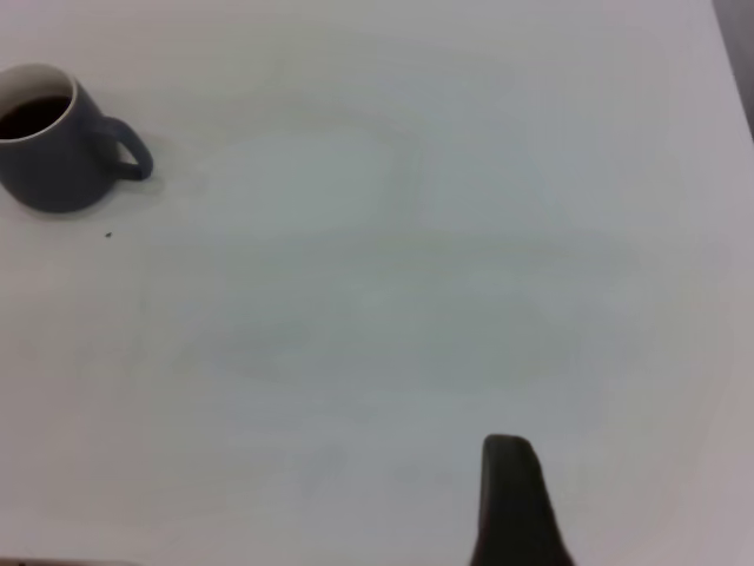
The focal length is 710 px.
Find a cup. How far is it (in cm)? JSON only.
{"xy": [61, 164], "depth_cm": 50.6}
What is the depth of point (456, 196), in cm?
55.7
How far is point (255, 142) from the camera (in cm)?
58.2
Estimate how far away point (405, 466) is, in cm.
46.0
